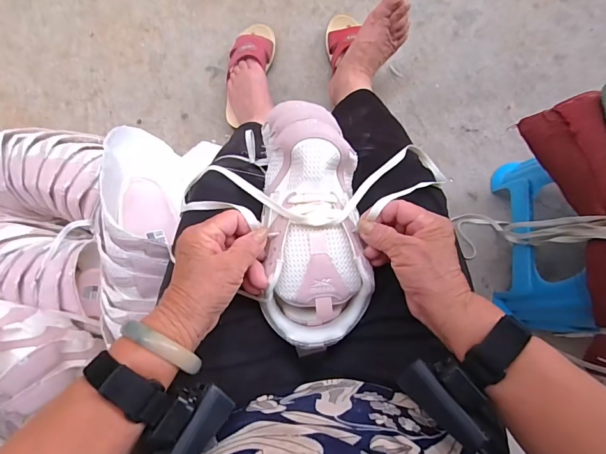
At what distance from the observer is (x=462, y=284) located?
0.303 metres

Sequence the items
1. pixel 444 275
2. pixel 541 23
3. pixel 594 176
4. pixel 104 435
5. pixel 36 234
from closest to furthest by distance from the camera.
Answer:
pixel 104 435 → pixel 444 275 → pixel 594 176 → pixel 36 234 → pixel 541 23

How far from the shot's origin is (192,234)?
314 mm

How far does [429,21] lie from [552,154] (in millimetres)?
457

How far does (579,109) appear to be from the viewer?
47.3 centimetres

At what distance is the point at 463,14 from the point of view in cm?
80.3

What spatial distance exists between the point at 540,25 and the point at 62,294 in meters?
1.020

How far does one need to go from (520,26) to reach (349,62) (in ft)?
1.326

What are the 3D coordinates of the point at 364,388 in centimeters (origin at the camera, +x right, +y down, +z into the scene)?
(5.4, 14.2, 33.5)

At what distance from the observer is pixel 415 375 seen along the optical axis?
0.292 m

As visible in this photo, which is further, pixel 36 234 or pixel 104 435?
pixel 36 234

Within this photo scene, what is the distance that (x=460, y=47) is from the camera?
2.611ft

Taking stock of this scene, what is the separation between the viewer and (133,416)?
10.19 inches

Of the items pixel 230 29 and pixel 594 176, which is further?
pixel 230 29

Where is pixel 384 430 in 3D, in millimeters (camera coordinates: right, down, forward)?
(60, 152, 283)

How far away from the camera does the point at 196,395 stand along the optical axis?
0.944 feet

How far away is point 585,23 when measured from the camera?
2.559ft

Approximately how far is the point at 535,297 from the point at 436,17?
0.595m

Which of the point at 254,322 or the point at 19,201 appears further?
the point at 19,201

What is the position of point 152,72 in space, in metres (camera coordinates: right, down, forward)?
(-0.316, -0.325, 0.812)

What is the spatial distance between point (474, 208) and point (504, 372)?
1.731 feet

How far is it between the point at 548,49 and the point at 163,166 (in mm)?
783

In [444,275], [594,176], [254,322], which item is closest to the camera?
[444,275]
